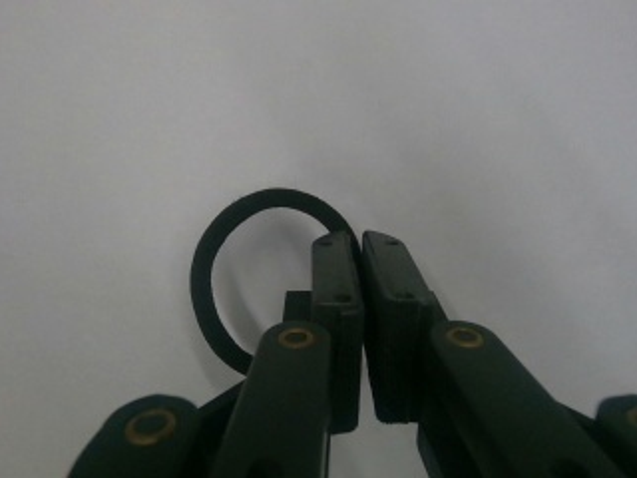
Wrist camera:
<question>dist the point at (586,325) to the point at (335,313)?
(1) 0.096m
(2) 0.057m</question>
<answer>(1) 0.096m</answer>
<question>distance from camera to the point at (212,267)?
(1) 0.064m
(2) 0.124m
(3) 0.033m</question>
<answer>(2) 0.124m</answer>
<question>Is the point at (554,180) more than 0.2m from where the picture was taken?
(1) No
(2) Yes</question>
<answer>(1) No</answer>
